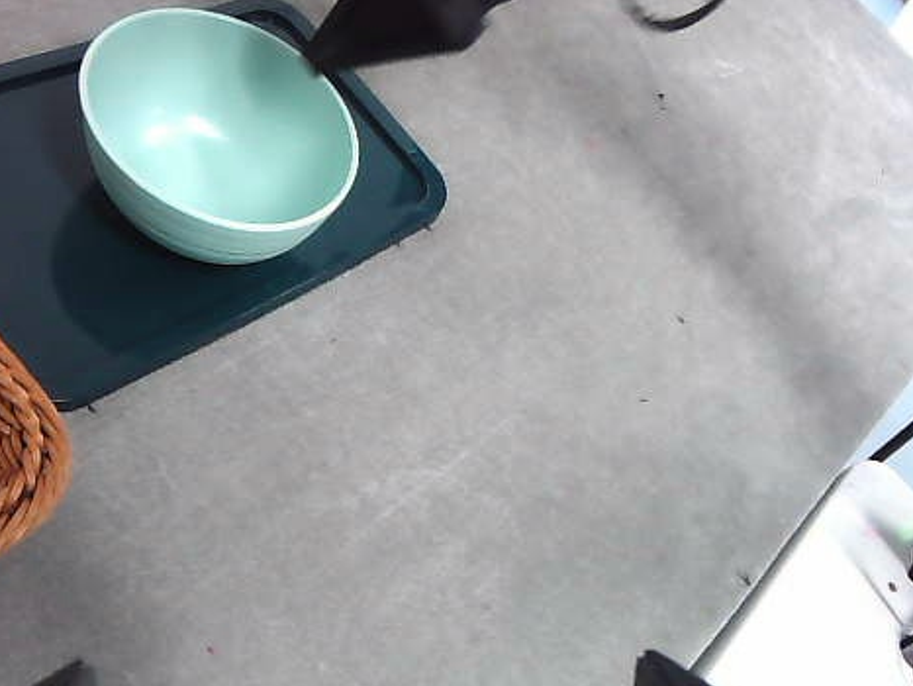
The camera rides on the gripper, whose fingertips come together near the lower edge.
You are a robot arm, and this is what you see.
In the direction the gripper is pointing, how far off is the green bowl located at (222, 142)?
36.6cm.
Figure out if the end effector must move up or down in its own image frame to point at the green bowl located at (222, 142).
Up.
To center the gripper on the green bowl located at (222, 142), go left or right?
Left.
